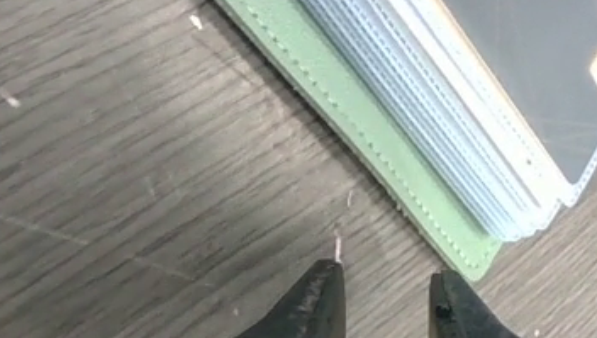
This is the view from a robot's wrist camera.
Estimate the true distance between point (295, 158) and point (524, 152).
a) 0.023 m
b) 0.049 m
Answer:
b
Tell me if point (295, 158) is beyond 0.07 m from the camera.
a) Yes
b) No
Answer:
a
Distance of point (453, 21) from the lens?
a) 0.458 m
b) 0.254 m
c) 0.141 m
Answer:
c
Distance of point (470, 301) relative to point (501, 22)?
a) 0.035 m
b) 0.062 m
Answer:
b
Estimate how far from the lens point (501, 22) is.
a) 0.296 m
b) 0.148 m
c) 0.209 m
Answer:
b
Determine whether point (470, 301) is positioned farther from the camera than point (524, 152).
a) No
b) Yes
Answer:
a
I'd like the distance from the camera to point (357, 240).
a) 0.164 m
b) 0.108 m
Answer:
a
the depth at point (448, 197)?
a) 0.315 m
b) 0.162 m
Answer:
b
